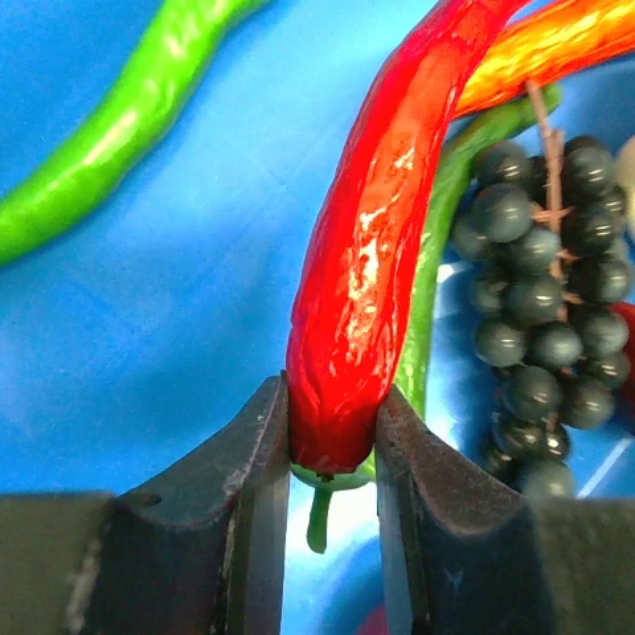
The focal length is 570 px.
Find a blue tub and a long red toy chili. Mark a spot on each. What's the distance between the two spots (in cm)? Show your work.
Blue tub: pixel (101, 351), depth ≈ 20.0 cm
Long red toy chili: pixel (357, 277), depth ≈ 12.0 cm
Offset in the image plane ≈ 9.0 cm
Depth offset = 20.0 − 12.0 = 8.0 cm
Total distance = √(offset in the image plane² + depth offset²) = √(9.0² + 8.0²) = 12.0 cm
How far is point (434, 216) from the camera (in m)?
0.19
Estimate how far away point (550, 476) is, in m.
0.19
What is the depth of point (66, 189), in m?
0.18
